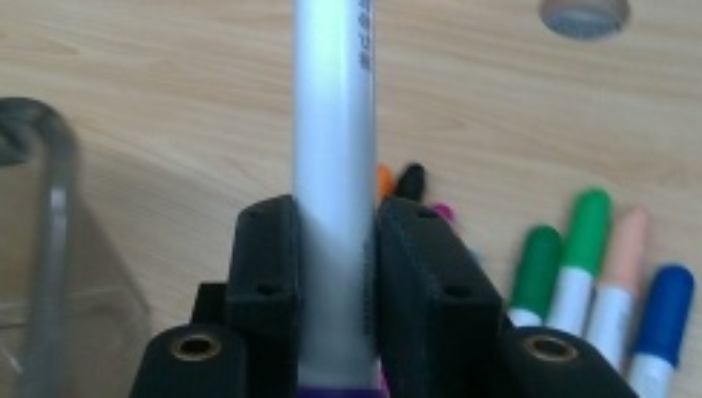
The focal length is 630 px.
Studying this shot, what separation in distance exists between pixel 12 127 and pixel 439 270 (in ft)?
0.686

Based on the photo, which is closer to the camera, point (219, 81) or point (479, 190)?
point (479, 190)

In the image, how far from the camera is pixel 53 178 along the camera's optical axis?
0.202 m

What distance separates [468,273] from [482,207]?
253mm

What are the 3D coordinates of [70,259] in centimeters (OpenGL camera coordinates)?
(-9.1, -1.9, -19.1)

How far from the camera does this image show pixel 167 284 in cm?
32.2

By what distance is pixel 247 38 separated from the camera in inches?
16.31

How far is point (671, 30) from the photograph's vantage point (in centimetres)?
37.7

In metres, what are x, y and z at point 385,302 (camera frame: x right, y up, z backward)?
(0.005, -0.015, -0.093)

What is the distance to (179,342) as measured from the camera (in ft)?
0.229

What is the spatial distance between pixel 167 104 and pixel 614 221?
26.5 centimetres

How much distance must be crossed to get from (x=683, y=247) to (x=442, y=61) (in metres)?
0.163

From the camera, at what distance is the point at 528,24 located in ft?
1.286

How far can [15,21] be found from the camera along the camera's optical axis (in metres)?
0.456

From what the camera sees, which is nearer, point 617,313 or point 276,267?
point 276,267

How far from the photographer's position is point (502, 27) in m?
0.393

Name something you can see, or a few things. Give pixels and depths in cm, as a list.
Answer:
- purple marker (333,138): 10.2 cm

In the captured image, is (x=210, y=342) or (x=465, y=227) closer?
(x=210, y=342)
